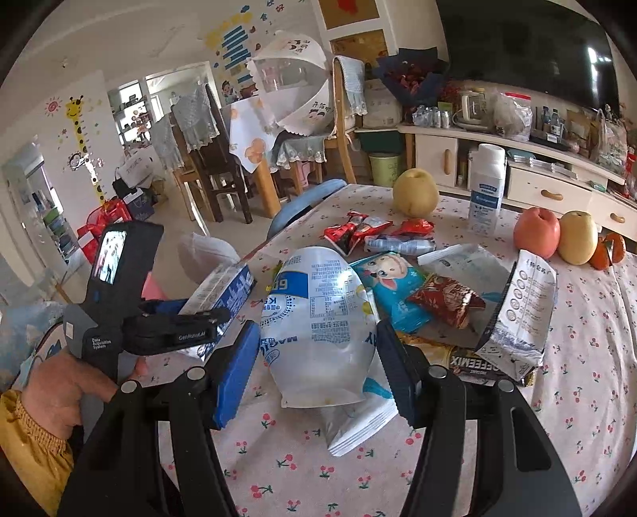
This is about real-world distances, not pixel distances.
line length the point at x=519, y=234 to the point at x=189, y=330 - 402 mm
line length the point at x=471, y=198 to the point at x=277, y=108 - 1213 mm
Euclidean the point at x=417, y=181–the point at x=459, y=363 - 279 mm
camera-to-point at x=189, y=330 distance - 174 mm
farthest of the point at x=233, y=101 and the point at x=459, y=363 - the point at x=233, y=101
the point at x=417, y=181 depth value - 349 mm
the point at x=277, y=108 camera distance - 1133 mm
